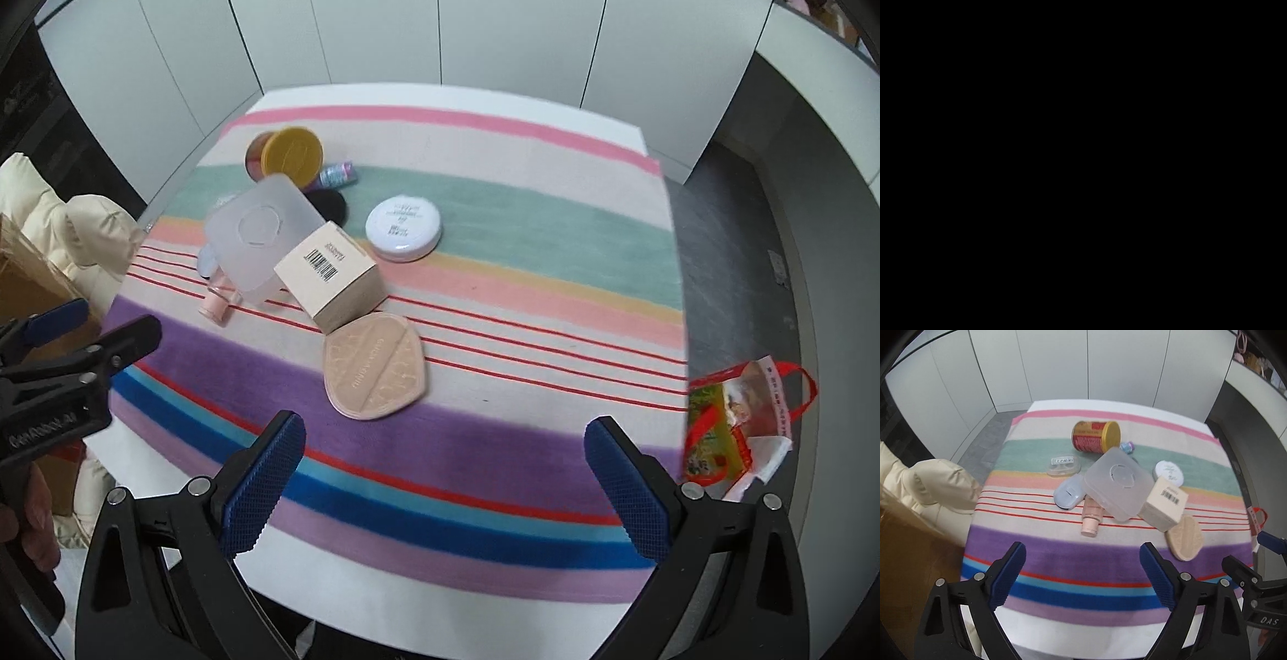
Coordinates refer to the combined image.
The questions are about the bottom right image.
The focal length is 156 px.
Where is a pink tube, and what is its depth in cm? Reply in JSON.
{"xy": [1091, 516], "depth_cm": 19.6}
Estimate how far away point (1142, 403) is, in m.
0.870
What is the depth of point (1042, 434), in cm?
29.2
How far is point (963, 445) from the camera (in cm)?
90.6
